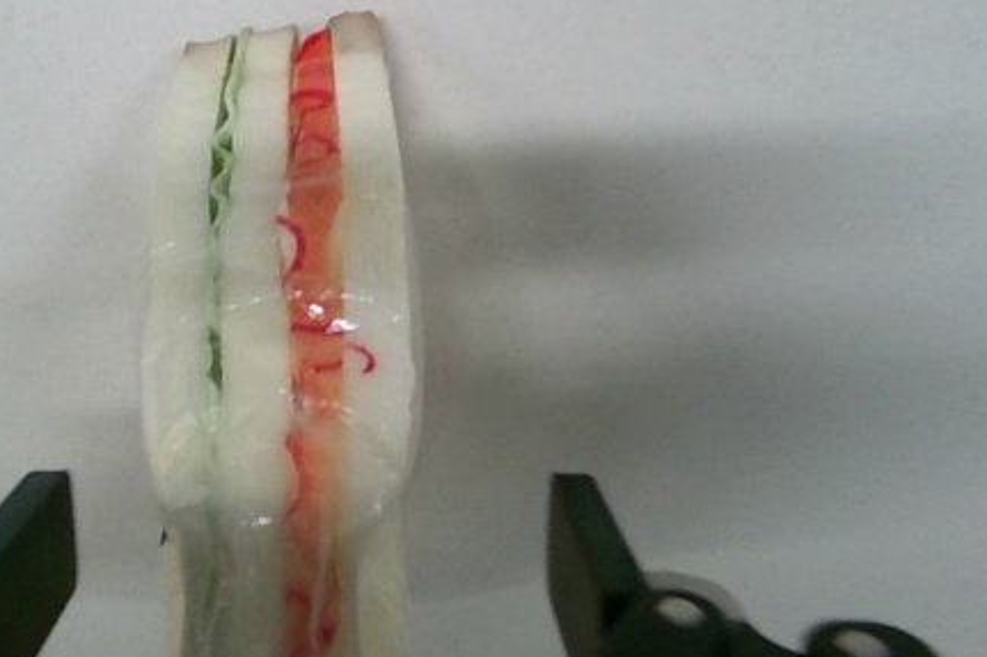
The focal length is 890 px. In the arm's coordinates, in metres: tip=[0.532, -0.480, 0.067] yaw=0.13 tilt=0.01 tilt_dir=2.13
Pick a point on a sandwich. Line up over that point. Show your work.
Sandwich: at (282, 378)
Spot straight below the gripper: (318, 493)
Gap right in the image ~ -0.005 m
Gap up in the image ~ 0.024 m
Image right, in the arm's axes = (cos(yaw), sin(yaw)) = (cos(0.13), sin(0.13)) = (0.992, 0.130)
Image up, in the arm's axes = (-sin(yaw), cos(yaw)) = (-0.130, 0.992)
Move = gap right * image right + gap up * image up = -0.005 * (0.992, 0.130) + 0.024 * (-0.130, 0.992) = (-0.008, 0.023) m
Target = tip + move = (0.532, -0.480) + (-0.008, 0.023) = (0.524, -0.457) m
Length of the move = sqrt((-0.008)**2 + 0.023**2) = 0.024 m
Lined up already (within 0.02 m)? 0.024 >= 0.02, so no
